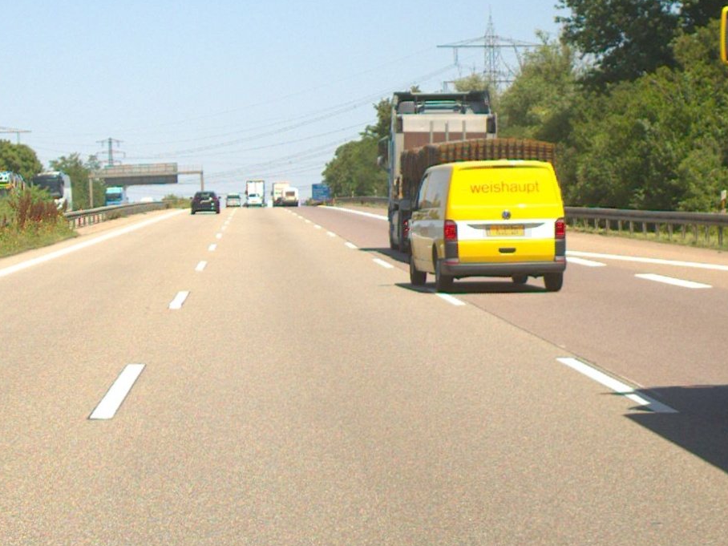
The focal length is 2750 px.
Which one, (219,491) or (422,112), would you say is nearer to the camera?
(219,491)

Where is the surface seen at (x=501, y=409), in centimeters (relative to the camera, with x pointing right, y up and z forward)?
(92, -91, 1858)

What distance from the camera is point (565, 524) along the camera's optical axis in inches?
483

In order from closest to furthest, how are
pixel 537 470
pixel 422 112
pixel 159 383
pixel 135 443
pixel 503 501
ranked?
pixel 503 501, pixel 537 470, pixel 135 443, pixel 159 383, pixel 422 112

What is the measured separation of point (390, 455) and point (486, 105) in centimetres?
5171

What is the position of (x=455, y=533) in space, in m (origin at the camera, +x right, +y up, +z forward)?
(0.40, -1.12, 12.02)

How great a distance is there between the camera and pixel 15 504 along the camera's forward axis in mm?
13163

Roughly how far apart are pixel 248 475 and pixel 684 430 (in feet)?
11.5

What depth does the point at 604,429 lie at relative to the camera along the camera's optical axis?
55.5 ft

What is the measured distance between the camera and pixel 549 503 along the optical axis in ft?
43.1

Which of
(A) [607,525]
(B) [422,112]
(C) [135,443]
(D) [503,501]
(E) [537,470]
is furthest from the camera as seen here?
(B) [422,112]

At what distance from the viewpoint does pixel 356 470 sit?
14.7m

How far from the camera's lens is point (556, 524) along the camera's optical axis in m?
12.3

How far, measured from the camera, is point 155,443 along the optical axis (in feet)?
53.6

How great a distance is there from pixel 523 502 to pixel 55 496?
7.59 feet

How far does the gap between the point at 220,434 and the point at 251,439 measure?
47 centimetres

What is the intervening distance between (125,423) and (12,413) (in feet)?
3.90

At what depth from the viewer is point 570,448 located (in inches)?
617

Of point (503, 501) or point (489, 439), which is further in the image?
point (489, 439)

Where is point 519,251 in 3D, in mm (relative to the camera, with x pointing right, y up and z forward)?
(2181, 300, 38766)

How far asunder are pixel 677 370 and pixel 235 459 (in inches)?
295

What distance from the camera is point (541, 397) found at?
63.4 feet

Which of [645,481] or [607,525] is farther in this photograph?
[645,481]
